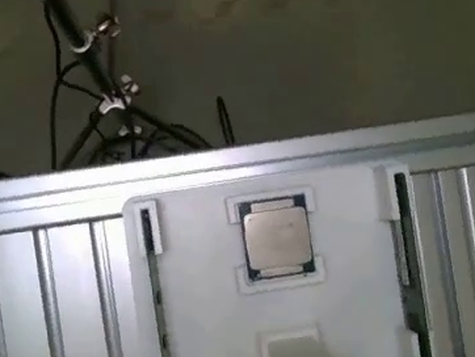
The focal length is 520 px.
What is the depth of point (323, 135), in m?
0.36
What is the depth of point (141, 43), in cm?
124.3
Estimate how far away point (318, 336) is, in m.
0.35
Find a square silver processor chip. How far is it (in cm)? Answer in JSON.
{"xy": [276, 226], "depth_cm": 34.0}
